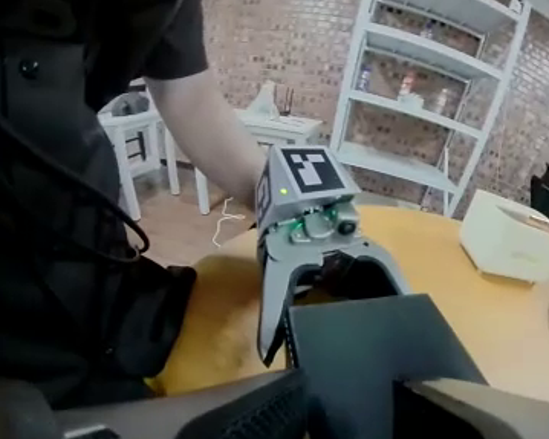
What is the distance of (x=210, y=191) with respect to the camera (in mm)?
2452

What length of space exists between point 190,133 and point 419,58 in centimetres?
199.7

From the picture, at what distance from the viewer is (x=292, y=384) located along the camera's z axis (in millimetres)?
80

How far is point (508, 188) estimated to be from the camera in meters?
1.516

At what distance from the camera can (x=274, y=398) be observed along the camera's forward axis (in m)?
0.068

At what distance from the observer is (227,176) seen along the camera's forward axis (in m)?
0.323

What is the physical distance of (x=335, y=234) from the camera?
213 millimetres

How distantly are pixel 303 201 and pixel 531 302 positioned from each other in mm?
443

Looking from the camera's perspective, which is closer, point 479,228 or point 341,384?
point 341,384

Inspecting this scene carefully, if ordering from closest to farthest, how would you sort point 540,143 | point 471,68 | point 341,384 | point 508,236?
point 341,384 < point 508,236 < point 471,68 < point 540,143

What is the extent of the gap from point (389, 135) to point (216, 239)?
1689 mm

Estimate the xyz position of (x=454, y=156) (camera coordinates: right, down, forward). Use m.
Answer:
(1.566, -0.645, 1.674)

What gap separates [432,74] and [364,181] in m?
1.142

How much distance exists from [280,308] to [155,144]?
316.4 cm

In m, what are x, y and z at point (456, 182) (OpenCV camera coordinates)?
(1.650, -0.416, 1.735)

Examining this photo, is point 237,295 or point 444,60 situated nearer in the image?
point 237,295

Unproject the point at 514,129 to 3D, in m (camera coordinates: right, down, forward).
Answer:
(2.032, -0.953, 1.333)

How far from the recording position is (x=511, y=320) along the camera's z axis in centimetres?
20.2

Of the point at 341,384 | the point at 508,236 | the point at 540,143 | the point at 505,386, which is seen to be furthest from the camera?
the point at 540,143

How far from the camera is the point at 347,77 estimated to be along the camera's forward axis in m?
1.307

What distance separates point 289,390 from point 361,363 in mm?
48

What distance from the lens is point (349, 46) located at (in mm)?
1760

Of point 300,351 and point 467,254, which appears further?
point 467,254
